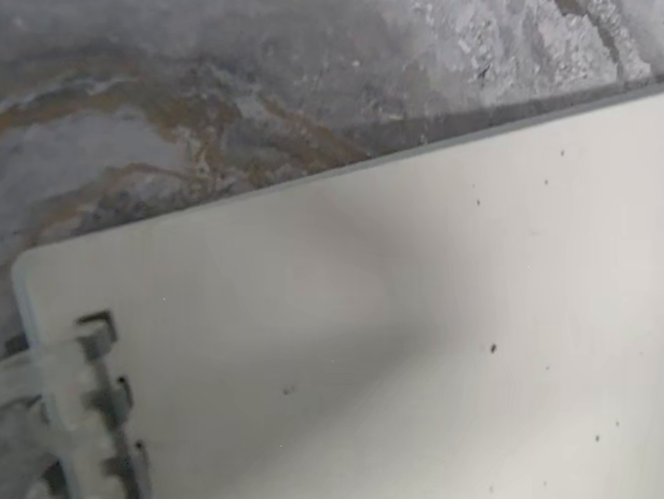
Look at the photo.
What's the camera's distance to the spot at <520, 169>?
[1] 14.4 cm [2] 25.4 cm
[1] 14.4 cm
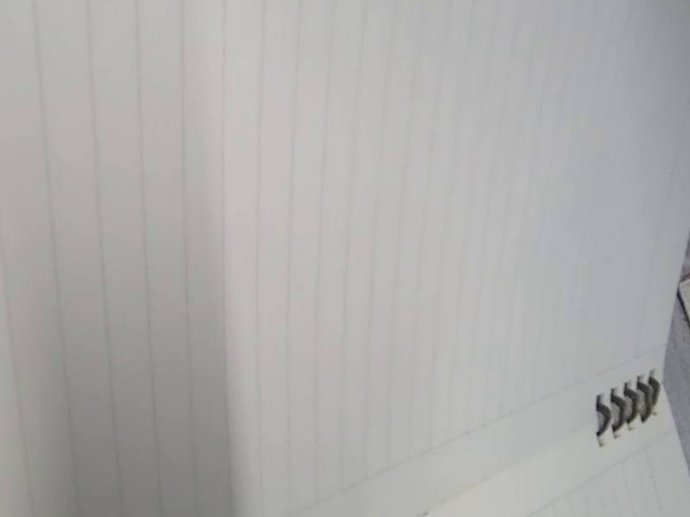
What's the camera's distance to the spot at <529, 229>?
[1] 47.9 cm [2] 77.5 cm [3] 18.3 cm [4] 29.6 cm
[3] 18.3 cm
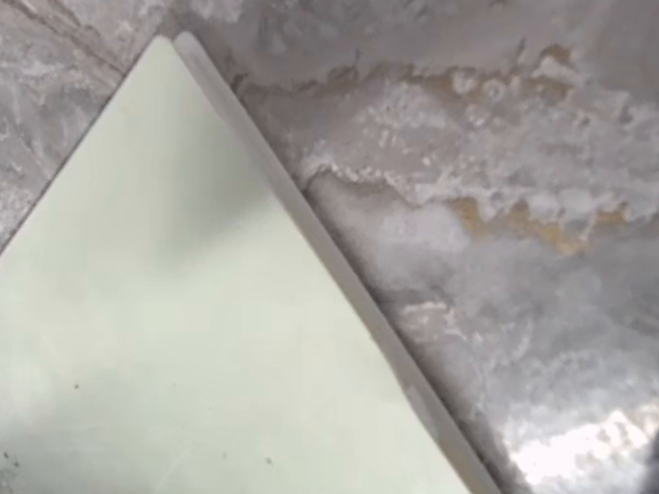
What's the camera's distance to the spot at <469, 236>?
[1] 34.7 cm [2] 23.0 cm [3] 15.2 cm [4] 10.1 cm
[4] 10.1 cm
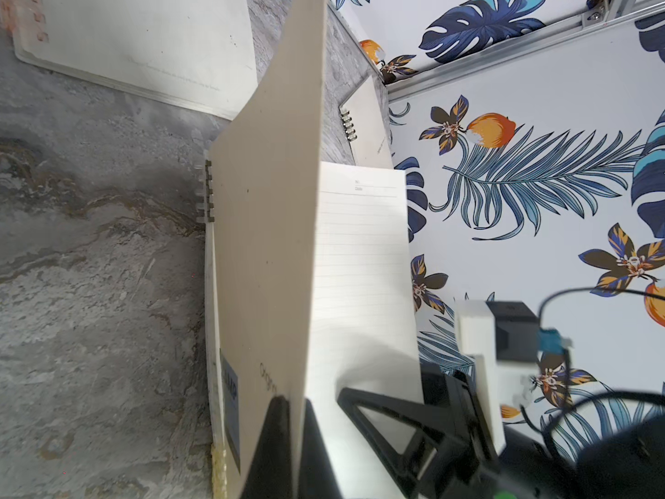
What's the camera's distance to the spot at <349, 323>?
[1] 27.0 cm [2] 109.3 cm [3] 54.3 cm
[1] 27.0 cm
